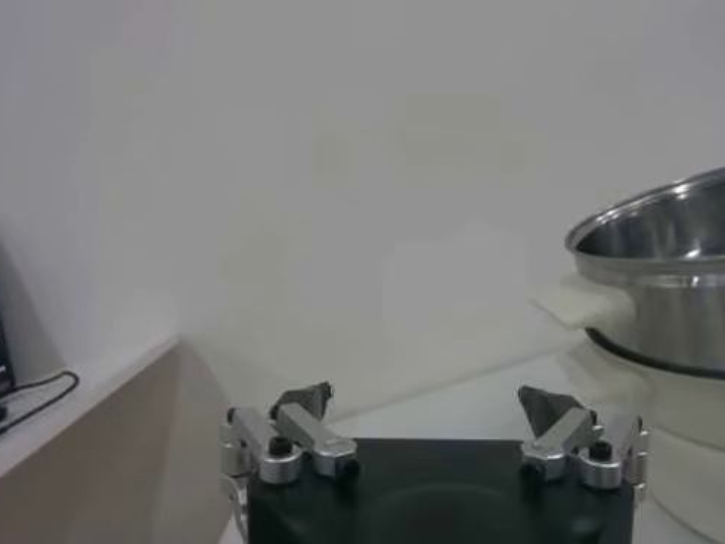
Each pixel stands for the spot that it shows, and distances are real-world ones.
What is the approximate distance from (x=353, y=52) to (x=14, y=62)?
46.2cm

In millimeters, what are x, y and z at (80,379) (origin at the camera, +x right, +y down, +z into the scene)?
(-353, 135, 642)

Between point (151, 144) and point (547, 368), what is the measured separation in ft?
2.106

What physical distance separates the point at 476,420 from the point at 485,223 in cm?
27.1

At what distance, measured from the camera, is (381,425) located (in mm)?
685

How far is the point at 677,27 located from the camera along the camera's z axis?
0.604m

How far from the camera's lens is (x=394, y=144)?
0.677m

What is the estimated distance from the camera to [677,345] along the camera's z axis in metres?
0.290

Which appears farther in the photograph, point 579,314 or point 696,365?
point 579,314

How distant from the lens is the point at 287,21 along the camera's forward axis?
2.160 ft

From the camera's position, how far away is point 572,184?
2.165 feet

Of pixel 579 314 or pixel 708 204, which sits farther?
pixel 708 204

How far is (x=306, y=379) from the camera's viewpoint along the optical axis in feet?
2.501

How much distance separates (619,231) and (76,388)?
613mm

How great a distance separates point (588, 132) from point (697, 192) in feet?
0.685

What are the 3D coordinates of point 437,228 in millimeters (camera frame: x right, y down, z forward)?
(109, -62, 694)

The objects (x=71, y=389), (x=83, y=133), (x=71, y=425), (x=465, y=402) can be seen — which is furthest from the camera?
(x=83, y=133)

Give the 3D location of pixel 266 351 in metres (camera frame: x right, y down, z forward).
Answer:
(-0.145, 0.121, 0.760)

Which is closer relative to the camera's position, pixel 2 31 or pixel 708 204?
pixel 708 204

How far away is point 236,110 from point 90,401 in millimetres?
406

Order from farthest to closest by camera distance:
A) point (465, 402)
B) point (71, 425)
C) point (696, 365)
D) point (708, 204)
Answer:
point (465, 402), point (71, 425), point (708, 204), point (696, 365)

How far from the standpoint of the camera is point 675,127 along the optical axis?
0.627 metres

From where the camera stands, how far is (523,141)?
65.6 cm
